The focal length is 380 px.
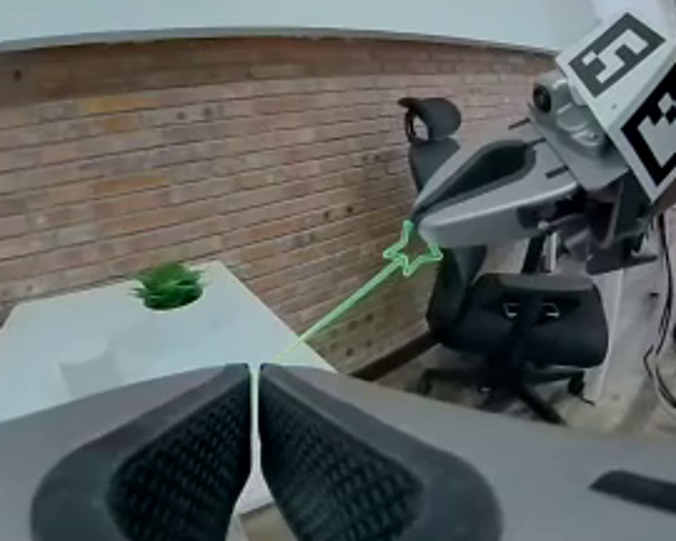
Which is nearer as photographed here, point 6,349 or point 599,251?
point 599,251

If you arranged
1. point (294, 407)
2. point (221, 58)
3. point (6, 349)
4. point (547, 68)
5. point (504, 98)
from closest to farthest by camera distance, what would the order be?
point (294, 407) < point (6, 349) < point (221, 58) < point (504, 98) < point (547, 68)

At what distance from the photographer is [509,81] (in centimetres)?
203.0

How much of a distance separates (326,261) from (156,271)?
2.838 feet

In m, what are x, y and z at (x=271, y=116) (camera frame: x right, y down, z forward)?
(-0.210, -0.511, 1.172)

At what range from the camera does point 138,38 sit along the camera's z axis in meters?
0.787

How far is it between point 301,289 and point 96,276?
0.718 metres

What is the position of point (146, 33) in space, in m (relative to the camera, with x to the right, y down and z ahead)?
(-0.491, -0.616, 0.773)

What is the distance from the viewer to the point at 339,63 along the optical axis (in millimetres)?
1287

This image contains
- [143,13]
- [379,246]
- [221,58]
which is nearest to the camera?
[143,13]

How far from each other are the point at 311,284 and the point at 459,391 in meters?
0.797

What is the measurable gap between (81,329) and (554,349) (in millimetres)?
1272

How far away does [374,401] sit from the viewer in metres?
0.096

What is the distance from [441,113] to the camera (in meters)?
1.202

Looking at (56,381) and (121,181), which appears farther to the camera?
(121,181)

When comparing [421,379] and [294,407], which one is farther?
[421,379]

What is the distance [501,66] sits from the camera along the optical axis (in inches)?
77.24

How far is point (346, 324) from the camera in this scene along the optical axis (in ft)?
5.236

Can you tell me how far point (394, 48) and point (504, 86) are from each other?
92.9cm

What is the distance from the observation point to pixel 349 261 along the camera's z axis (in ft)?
5.009

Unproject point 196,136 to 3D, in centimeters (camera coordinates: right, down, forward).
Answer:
(-42.2, -39.9, 103.3)

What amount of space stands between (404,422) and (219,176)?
1143 mm

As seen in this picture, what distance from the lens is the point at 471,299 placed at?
4.669ft
